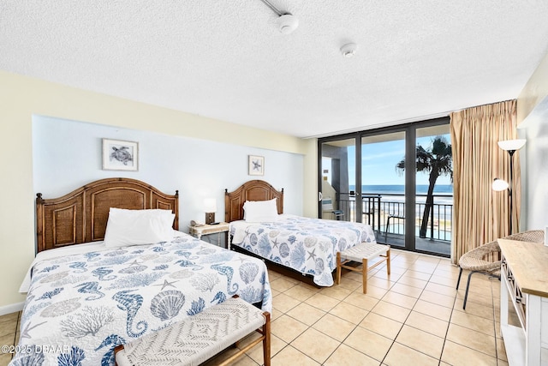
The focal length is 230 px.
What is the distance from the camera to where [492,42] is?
6.07ft

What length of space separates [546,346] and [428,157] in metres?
3.75

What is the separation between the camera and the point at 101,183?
2938 mm

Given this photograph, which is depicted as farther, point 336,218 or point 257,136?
point 336,218

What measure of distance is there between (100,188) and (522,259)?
4104 mm

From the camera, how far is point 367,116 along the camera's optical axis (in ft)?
12.6

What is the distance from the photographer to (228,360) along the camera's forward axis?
4.79ft

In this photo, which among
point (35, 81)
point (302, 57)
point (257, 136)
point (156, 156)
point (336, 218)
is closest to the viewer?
point (302, 57)

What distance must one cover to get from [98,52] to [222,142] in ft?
7.52

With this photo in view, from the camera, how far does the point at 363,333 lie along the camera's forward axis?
2.05m

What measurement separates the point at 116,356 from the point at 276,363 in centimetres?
105

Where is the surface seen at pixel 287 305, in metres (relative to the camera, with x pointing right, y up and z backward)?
(0.14, -1.34, -2.55)

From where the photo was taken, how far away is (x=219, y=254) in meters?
2.37

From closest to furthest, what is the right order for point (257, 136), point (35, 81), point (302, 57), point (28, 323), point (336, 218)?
point (28, 323) < point (302, 57) < point (35, 81) < point (257, 136) < point (336, 218)

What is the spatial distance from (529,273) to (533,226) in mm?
2034

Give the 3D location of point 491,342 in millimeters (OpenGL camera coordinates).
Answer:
(1776, -1298, -1907)

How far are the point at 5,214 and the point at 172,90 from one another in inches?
82.5

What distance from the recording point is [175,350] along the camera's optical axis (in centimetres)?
134

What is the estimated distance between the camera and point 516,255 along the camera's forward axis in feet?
5.41

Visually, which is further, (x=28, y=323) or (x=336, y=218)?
(x=336, y=218)

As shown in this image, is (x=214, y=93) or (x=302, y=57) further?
(x=214, y=93)

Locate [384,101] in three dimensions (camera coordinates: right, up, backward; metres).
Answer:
(1.49, 1.10, -3.16)

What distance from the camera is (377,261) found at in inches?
155
